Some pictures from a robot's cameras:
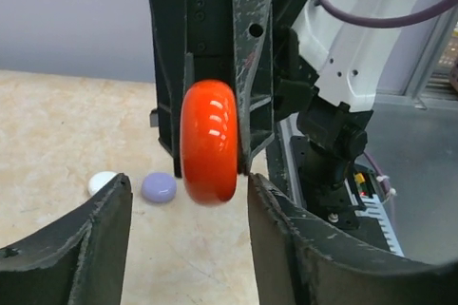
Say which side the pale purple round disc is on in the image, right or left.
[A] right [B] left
[B]
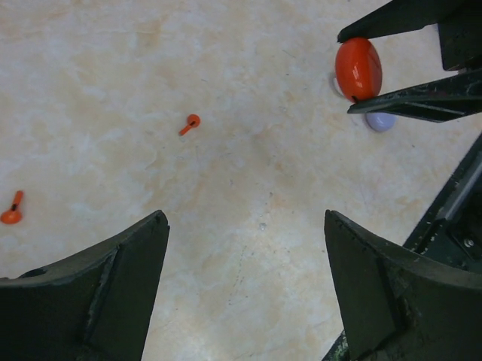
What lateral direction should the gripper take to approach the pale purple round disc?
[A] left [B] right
[B]
